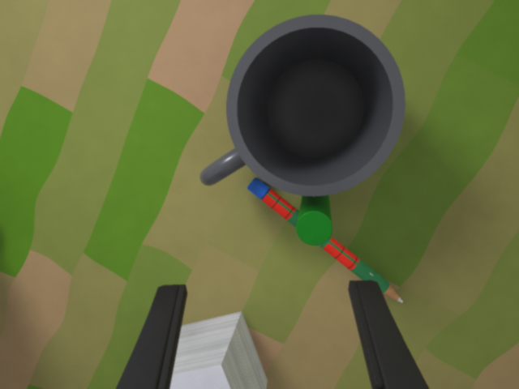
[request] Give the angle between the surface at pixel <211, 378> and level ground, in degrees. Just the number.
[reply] 0
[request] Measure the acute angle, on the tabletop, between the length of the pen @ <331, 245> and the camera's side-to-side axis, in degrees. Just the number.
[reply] 37
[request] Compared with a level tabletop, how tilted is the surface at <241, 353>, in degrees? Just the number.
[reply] 90
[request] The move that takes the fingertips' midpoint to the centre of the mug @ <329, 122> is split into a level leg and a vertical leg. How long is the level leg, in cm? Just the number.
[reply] 5.2
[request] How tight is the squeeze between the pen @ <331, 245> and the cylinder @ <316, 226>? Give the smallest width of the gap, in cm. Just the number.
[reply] 0.8
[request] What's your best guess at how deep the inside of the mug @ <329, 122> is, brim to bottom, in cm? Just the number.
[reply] 7.3
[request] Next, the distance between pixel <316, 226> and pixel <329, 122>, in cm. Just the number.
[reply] 8.5
